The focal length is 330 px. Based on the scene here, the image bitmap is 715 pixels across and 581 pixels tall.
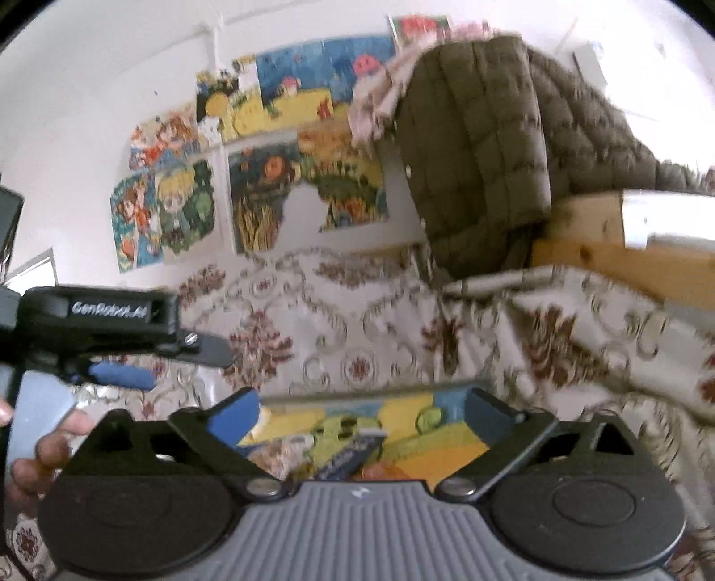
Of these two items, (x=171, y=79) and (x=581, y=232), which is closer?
(x=581, y=232)

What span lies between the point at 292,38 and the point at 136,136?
2.405 ft

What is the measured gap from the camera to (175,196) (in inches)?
41.17

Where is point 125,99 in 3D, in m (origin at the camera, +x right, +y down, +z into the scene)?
(-1.032, -0.923, 0.944)

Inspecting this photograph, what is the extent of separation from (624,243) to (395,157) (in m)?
0.84

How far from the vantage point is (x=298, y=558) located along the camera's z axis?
0.04 meters

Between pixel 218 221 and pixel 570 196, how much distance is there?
106.4 cm

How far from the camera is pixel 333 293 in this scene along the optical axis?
0.67 m

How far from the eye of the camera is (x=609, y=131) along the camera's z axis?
0.48 metres

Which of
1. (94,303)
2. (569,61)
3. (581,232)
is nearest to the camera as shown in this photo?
(94,303)

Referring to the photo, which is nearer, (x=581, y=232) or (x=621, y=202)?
(x=621, y=202)

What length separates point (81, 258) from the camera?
108.4cm

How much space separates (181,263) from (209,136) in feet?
1.57

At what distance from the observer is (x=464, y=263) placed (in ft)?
2.33

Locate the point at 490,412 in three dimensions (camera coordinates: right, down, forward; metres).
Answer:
(0.042, 0.033, 0.100)

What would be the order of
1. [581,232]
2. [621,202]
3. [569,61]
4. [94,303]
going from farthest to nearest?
[569,61]
[581,232]
[621,202]
[94,303]

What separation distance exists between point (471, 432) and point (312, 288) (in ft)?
1.51

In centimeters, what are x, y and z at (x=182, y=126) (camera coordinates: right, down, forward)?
(-68.0, -70.0, 98.3)

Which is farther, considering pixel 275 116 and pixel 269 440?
pixel 275 116

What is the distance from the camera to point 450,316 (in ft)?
2.03

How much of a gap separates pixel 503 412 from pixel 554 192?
0.56 meters

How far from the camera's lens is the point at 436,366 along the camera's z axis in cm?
49.3

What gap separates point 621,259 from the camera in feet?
1.05
